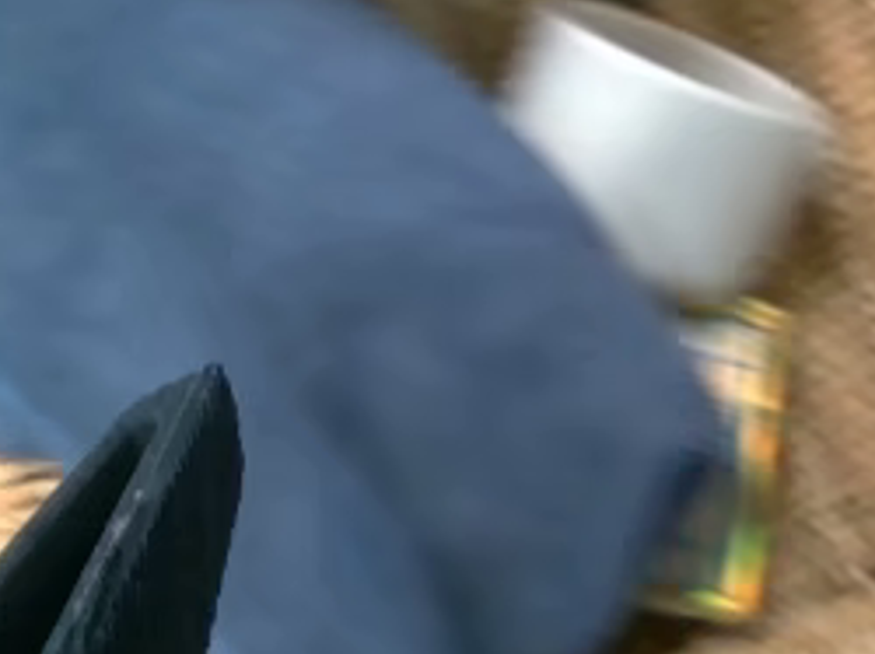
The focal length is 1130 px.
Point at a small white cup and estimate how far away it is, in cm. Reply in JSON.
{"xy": [673, 131], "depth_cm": 19.6}
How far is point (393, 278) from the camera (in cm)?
17.4
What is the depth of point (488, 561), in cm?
17.2
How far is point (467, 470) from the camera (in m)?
0.170
